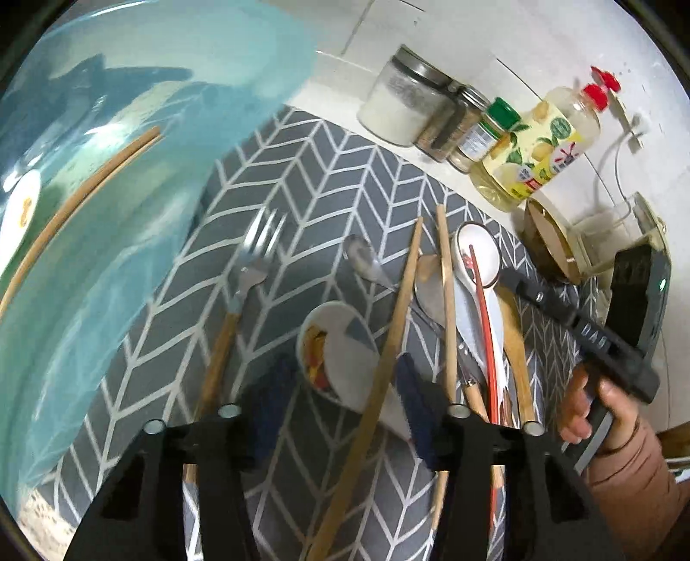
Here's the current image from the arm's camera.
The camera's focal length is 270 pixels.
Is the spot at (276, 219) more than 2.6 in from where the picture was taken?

yes

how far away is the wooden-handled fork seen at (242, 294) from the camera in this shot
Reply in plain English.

Estimated at 5.2 in.

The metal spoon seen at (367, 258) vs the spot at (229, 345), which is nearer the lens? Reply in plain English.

The spot at (229, 345) is nearer the lens.

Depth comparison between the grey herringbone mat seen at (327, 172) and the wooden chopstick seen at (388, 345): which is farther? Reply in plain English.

Probably the grey herringbone mat.

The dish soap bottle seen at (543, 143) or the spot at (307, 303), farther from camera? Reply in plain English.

The dish soap bottle seen at (543, 143) is more distant.

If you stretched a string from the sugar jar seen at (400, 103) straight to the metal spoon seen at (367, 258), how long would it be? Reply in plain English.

It's about 7.0 in.

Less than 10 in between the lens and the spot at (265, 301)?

yes

